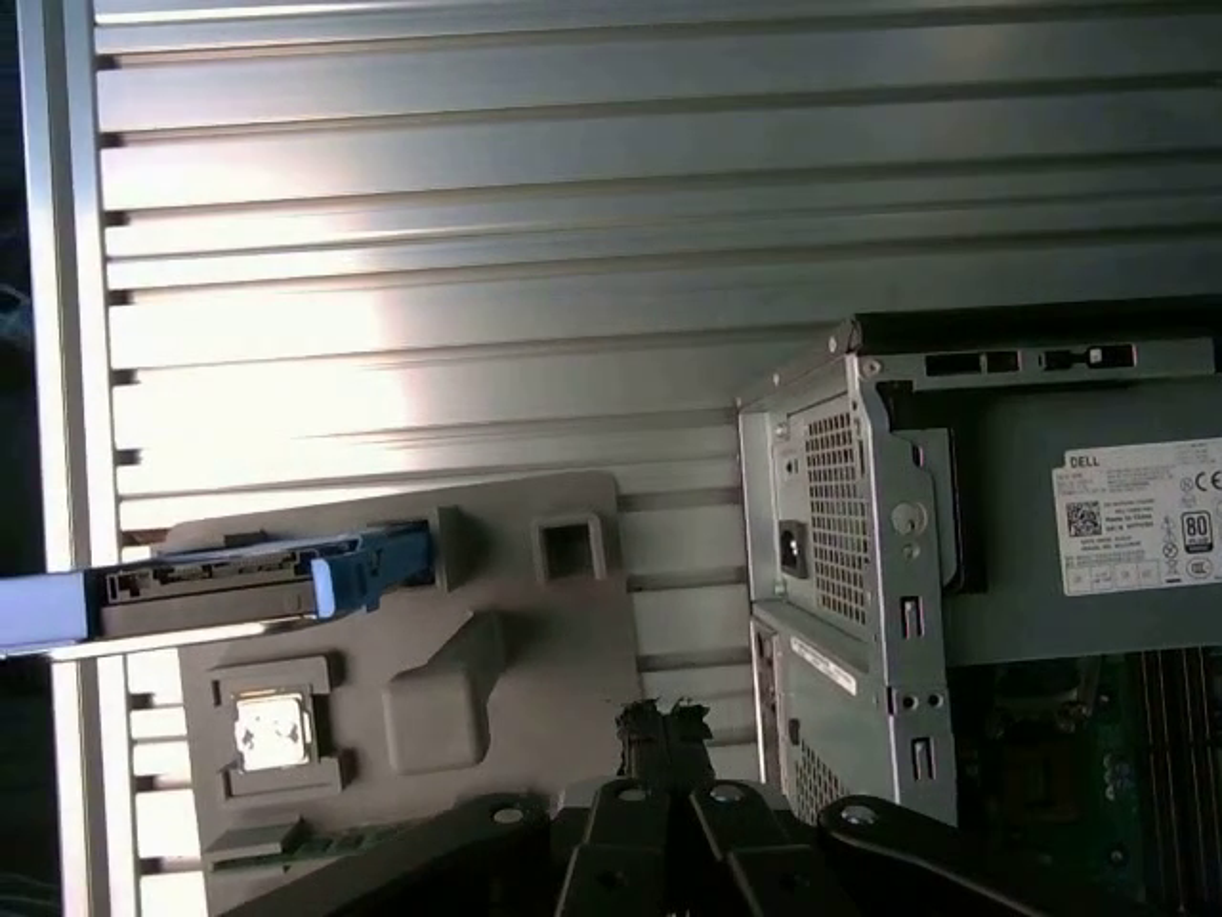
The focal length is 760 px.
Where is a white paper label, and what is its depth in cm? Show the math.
Position in the image: (1138, 507)
Edges: (1135, 445), (1147, 588)
Apparent span = √((1147 - 1135)² + (588 - 445)²) = 144 px
Real span ≈ 4.2 cm
Distance = focal length · real span / apparent span = 760 · 4.2 / 144 = 22.2 cm
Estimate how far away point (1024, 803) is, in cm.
35.6
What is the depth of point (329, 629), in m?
0.358
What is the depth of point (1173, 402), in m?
0.222
